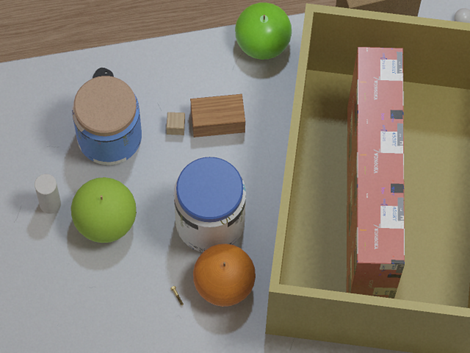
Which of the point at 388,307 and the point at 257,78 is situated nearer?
the point at 388,307

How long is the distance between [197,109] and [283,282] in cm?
25.2

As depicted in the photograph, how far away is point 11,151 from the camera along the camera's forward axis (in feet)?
7.46

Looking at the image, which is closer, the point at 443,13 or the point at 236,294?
the point at 236,294

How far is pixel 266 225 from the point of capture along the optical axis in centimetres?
223.9

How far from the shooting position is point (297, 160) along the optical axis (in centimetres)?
227.0

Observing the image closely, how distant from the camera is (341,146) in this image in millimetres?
2278

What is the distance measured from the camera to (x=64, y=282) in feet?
7.24

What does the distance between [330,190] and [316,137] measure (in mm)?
77

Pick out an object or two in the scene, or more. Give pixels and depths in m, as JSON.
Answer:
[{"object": "jar", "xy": [209, 204], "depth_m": 2.118}]

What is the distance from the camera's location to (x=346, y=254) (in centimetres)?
222.2

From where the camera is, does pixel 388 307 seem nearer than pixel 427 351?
Yes

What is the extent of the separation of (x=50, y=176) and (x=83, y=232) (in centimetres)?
8.2

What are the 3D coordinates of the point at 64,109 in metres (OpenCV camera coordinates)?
(-0.224, -0.088, 2.297)

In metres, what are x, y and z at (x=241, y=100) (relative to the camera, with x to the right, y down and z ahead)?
(0.008, -0.099, 2.264)

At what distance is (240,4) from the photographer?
10.229ft

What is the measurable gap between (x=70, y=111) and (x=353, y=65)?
37.8cm

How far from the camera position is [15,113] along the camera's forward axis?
229.4 cm
